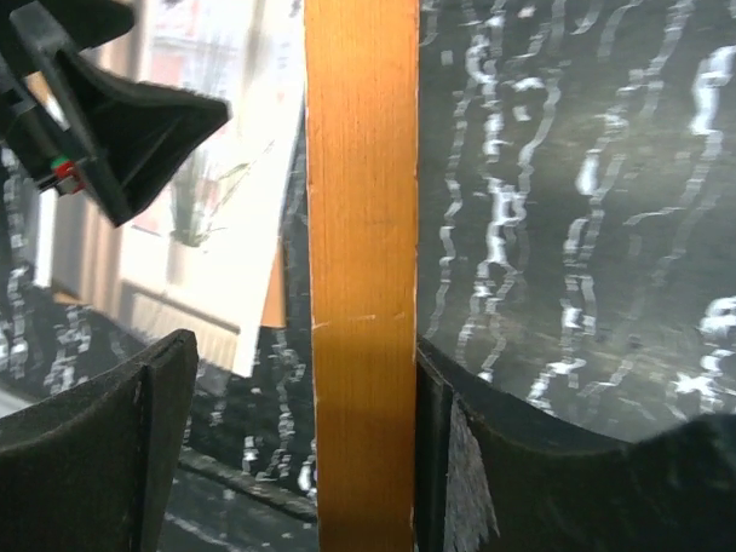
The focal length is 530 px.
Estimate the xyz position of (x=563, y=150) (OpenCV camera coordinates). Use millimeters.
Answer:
(135, -88, 381)

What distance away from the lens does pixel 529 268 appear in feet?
1.32

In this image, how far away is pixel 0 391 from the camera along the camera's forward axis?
0.66 m

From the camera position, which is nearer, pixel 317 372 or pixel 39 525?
pixel 39 525

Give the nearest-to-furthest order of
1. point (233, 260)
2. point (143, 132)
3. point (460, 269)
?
point (143, 132)
point (460, 269)
point (233, 260)

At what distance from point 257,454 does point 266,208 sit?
0.25 m

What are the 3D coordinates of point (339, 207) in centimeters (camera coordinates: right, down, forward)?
(-0.6, -1.4, 10.4)

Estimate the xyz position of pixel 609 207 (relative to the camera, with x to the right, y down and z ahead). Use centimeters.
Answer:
(16.5, -4.7, 37.8)

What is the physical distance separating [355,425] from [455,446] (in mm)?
29

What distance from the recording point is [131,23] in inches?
11.56

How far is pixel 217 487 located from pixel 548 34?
1.693 ft

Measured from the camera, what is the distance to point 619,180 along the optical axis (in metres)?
0.37

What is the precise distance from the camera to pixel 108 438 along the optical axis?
3.25 inches

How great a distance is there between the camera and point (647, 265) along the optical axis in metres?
0.38

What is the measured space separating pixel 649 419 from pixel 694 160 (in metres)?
0.18

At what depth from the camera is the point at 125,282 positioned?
536 millimetres

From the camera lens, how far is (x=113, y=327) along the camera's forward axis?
56.0cm

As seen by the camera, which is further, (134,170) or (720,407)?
(720,407)

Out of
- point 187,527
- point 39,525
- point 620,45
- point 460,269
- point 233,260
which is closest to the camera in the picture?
point 39,525

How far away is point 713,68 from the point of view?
0.34 m

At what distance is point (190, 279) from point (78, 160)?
0.32 meters

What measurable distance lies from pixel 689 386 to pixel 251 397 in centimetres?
36.3
